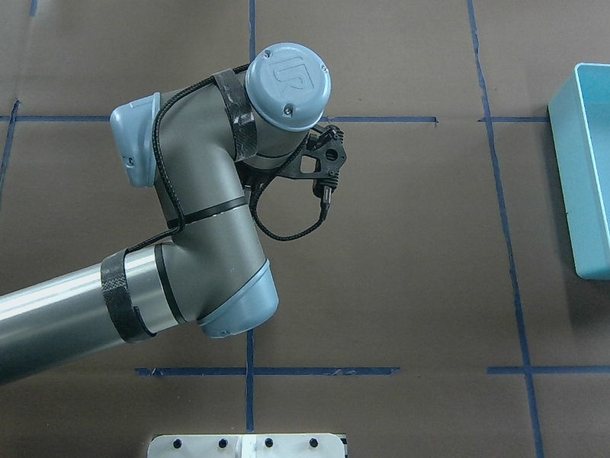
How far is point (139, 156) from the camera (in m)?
0.444
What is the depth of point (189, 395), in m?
0.744
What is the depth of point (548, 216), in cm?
84.2
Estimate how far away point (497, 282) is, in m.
0.802
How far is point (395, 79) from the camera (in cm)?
93.1
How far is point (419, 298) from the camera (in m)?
0.795
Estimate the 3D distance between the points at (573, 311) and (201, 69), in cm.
70.3
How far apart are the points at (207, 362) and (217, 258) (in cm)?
36.9
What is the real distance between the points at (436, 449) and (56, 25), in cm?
91.9
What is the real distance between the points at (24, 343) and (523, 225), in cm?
72.4
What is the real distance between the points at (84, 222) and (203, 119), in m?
0.454
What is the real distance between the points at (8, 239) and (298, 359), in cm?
47.6
